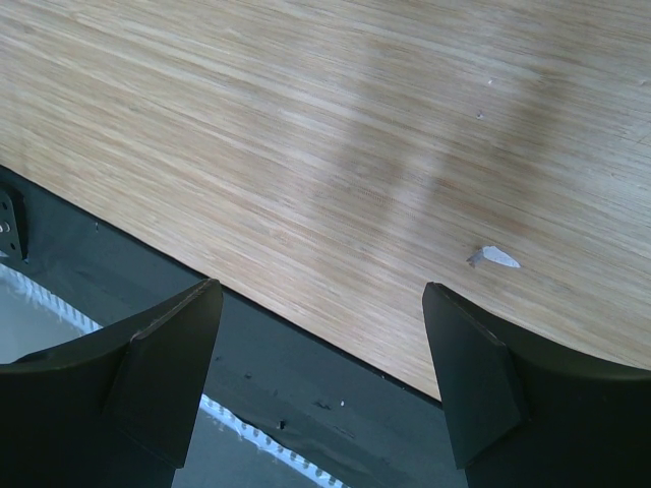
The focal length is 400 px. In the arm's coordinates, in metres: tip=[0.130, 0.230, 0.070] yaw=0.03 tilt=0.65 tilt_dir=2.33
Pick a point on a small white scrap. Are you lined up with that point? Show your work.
Small white scrap: at (489, 253)
Spot straight below the gripper: (375, 239)
Error right in the image ~ 0.053 m
Error up in the image ~ 0.003 m
Image right, in the arm's axes = (cos(yaw), sin(yaw)) = (cos(0.03), sin(0.03)) = (1.000, 0.030)
Image up, in the arm's axes = (-sin(yaw), cos(yaw)) = (-0.030, 1.000)
Move = error right * image right + error up * image up = 0.053 * (1.000, 0.030) + 0.003 * (-0.030, 1.000) = (0.053, 0.005) m
New position = tip + move = (0.130, 0.230) + (0.053, 0.005) = (0.183, 0.235) m
Distance to move = sqrt(0.053**2 + 0.005**2) = 0.053 m
Lined up (within 0.02 m)? 0.053 >= 0.02, so no
